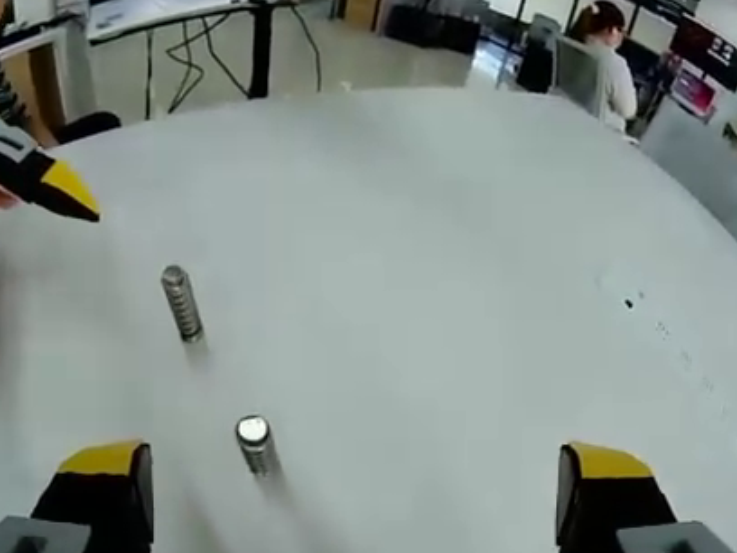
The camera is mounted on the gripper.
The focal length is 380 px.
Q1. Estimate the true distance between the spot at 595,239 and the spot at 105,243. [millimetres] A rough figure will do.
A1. 501

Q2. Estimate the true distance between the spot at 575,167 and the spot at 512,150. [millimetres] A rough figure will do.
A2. 124

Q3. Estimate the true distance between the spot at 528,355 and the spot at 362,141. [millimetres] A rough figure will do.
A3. 306

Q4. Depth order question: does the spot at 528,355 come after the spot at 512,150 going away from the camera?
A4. no

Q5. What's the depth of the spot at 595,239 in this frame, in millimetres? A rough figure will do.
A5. 392

